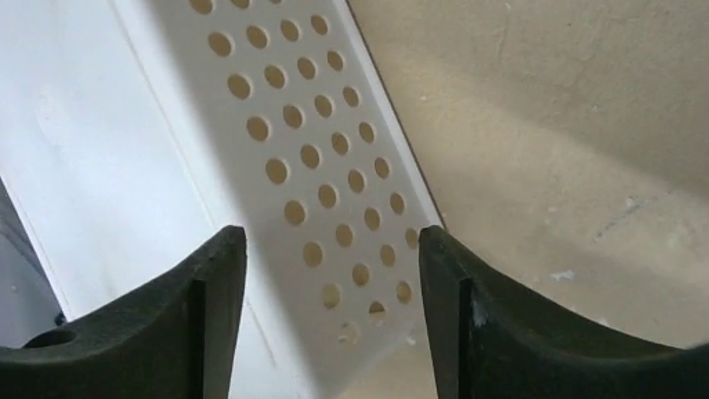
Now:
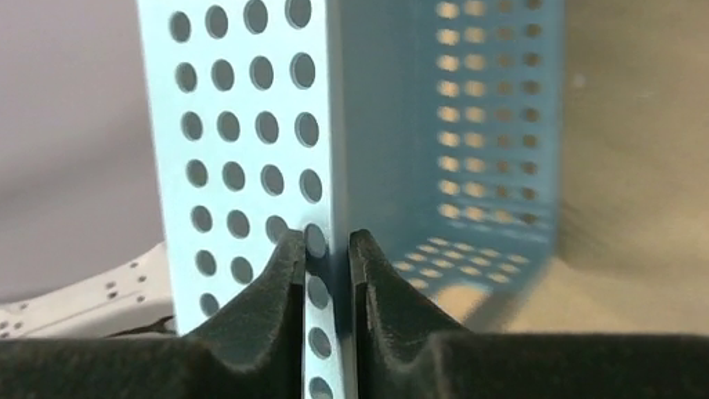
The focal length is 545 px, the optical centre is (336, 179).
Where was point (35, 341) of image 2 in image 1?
on the gripper
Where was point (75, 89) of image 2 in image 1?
out of view
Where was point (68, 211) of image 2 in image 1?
out of view
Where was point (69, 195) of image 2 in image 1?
out of view
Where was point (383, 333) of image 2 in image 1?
on the gripper
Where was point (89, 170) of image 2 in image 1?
out of view
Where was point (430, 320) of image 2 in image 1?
on the gripper
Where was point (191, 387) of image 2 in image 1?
on the gripper
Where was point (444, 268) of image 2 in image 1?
out of view
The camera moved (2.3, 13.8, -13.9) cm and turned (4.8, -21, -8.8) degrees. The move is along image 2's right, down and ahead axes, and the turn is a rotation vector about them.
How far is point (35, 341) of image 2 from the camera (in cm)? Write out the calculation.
In image 1: it moves with the camera, so can't triangulate
Estimated depth ~ 3.5 cm
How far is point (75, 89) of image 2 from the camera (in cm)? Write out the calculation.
In image 1: out of view, so can't triangulate
Estimated depth ~ 66.8 cm
